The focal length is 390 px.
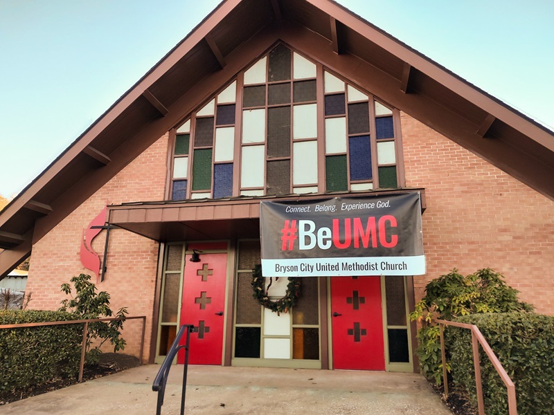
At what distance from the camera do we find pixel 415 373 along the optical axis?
671 centimetres

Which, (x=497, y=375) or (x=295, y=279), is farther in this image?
(x=295, y=279)

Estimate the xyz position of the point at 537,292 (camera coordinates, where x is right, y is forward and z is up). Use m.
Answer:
(4.39, 6.60, -1.44)

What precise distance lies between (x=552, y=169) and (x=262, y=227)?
17.1 ft

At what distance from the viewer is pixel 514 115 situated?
6.39 metres

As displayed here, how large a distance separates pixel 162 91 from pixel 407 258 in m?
6.15

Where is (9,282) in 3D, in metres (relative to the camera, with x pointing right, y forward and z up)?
(-15.09, 22.06, -4.24)

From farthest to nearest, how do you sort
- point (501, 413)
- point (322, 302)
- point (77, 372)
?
1. point (322, 302)
2. point (77, 372)
3. point (501, 413)

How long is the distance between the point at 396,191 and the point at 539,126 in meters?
2.45

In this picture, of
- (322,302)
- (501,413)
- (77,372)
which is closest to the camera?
(501,413)

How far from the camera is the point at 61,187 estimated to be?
8594mm

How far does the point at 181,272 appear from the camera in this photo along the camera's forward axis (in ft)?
26.6

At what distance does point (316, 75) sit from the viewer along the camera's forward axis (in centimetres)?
862

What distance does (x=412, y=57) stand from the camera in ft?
23.4

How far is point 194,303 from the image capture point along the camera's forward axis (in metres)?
7.90

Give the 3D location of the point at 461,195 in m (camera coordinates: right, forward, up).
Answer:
(3.41, 7.23, 0.22)

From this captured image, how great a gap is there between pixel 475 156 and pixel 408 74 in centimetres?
199

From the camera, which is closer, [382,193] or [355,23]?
[382,193]

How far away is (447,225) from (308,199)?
2.69 metres

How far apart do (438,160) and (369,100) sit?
6.20 ft

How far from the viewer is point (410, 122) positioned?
7797 millimetres

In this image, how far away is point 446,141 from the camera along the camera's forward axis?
757 centimetres

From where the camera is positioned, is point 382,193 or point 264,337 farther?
point 264,337
